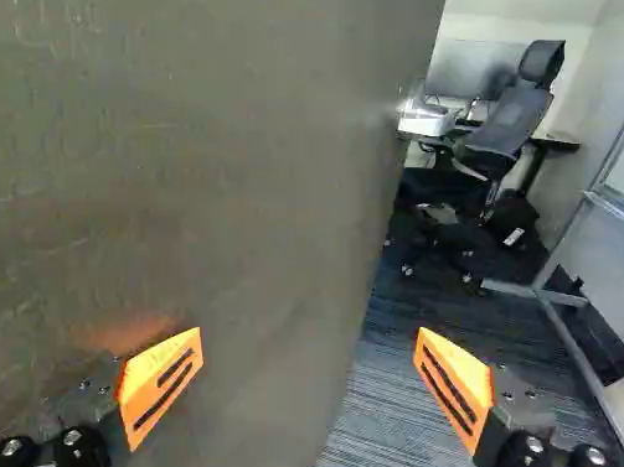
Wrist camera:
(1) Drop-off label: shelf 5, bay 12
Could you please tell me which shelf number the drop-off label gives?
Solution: Shelf 5
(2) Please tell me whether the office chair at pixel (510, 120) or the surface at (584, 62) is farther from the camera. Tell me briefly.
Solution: Farther: the surface at (584, 62)
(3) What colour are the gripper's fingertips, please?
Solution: Orange
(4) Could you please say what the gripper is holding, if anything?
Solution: It isn't holding anything.
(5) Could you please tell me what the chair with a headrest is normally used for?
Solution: It is normally used for sitting on, often while working at a desk.
